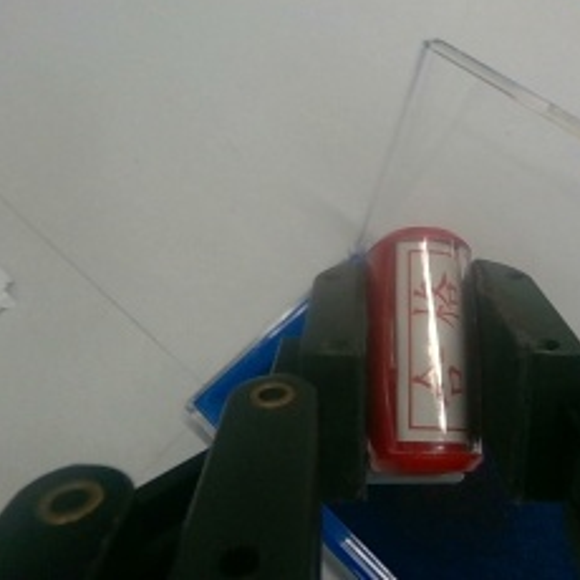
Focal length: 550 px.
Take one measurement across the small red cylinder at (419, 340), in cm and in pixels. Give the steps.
Real size ≈ 4.6 cm
Endpoints: (414, 228), (426, 472)
Apparent size = √((426 − 414)² + (472 − 228)²) = 244 px
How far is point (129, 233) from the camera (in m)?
0.234
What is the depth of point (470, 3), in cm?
31.1
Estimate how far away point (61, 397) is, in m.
0.199
